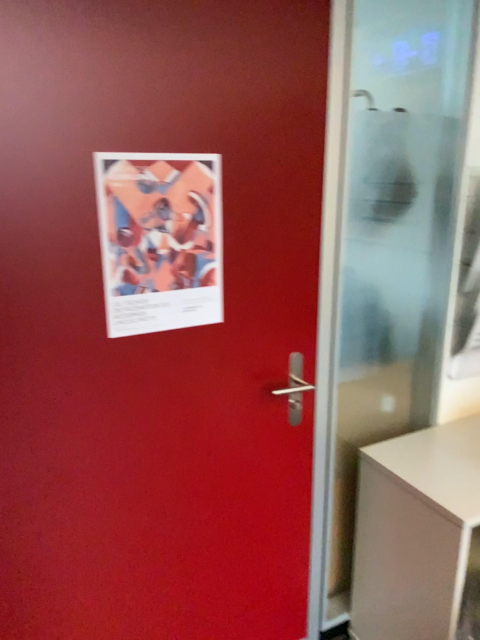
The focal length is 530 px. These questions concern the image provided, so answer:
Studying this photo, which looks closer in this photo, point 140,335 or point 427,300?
point 140,335

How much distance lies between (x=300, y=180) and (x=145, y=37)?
0.50 metres

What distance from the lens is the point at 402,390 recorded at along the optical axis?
1.93 m

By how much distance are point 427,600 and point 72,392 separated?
1.19 meters

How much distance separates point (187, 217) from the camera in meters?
1.26

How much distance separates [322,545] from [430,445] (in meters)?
0.48

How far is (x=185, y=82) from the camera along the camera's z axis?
1185 mm

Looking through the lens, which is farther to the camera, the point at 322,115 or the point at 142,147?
the point at 322,115

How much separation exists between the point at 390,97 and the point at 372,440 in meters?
1.27

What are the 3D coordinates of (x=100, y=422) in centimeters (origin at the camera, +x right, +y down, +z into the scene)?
(-34, 27, 129)

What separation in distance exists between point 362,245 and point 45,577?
7.22ft

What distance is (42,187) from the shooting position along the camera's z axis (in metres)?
1.11

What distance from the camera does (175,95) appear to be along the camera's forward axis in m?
1.18

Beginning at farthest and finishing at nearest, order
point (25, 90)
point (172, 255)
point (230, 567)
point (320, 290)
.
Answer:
point (230, 567), point (320, 290), point (172, 255), point (25, 90)

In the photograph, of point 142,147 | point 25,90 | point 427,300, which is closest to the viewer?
point 25,90

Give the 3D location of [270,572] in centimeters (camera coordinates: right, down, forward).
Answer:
(10, 81, 166)

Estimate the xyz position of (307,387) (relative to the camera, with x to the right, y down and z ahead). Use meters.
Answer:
(0.20, 0.22, 1.55)

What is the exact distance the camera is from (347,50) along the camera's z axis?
1351 millimetres

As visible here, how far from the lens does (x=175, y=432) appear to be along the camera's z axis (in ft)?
4.55

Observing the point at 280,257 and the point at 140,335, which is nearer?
the point at 140,335

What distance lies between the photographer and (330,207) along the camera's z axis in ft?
4.70

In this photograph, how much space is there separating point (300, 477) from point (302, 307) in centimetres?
54

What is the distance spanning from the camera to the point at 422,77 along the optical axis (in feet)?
5.91
